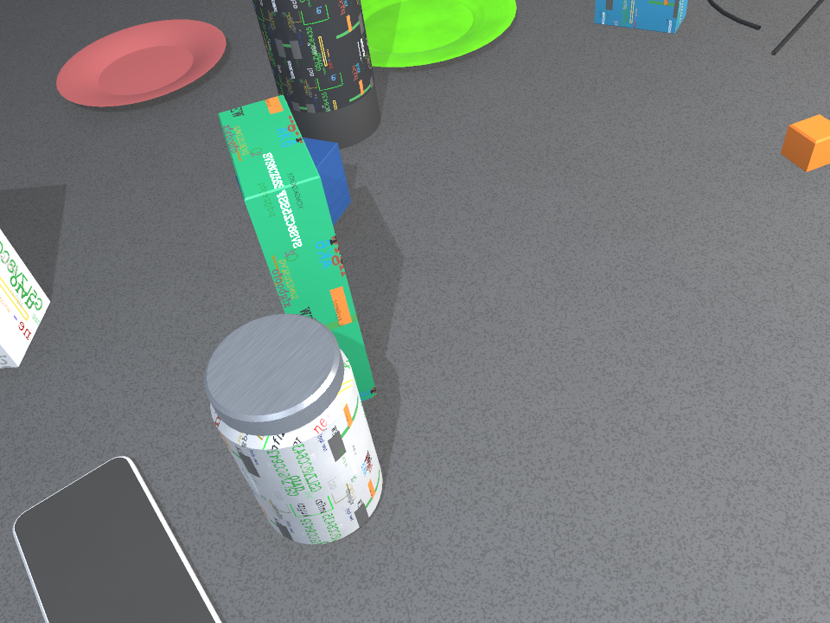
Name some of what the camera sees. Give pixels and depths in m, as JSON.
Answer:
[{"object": "jar", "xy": [296, 426], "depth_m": 0.333}]

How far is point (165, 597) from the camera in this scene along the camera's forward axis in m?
0.393

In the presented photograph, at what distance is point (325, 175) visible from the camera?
572 mm

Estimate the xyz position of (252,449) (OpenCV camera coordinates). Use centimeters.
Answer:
(-7.4, 6.3, 33.9)

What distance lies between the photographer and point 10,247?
0.534 meters

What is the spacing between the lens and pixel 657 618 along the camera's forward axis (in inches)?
14.33

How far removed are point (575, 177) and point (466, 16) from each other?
31.0 cm

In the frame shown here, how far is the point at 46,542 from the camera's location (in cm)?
42.5

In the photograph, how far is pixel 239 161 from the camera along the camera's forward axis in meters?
0.368

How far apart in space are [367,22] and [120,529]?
2.029ft

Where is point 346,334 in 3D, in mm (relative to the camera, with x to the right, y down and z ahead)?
(-40, 13, 429)

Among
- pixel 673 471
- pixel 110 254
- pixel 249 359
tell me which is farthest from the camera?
pixel 110 254

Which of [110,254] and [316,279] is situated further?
[110,254]

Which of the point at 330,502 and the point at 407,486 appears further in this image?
the point at 407,486

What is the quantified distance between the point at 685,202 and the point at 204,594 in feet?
1.422

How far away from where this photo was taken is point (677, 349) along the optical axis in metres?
0.475

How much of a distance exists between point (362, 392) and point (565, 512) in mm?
145

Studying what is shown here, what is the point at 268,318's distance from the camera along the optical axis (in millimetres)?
366
